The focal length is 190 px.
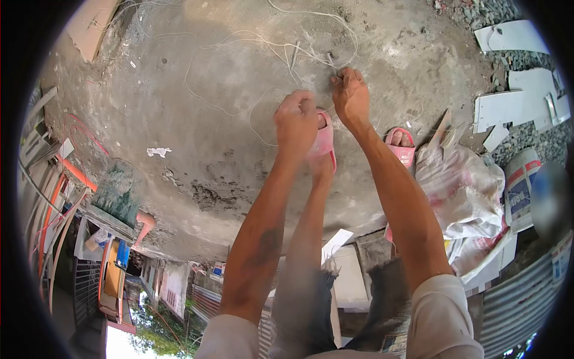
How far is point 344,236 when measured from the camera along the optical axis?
38.22 inches

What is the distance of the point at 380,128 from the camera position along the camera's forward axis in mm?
467

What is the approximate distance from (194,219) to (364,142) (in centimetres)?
120.3

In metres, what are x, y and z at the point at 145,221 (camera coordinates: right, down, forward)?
(-1.222, 0.318, 1.070)

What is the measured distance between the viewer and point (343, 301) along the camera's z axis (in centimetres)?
133.4

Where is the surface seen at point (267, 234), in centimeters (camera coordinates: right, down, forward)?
(-4.4, 7.2, 24.7)

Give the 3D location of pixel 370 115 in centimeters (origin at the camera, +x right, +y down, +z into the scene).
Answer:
(19.2, -17.8, 44.0)

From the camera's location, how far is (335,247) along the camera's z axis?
40.21 inches

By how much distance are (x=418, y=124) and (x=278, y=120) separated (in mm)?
422

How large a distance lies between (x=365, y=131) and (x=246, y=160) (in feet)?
1.402

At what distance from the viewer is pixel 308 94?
0.307 metres

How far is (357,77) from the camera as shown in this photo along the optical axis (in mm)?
299

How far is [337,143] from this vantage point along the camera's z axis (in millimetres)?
529

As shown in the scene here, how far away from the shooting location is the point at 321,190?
474 millimetres

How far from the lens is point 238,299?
0.204 meters

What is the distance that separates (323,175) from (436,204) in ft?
1.389

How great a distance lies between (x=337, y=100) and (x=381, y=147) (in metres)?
0.125

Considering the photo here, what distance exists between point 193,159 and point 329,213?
625 mm
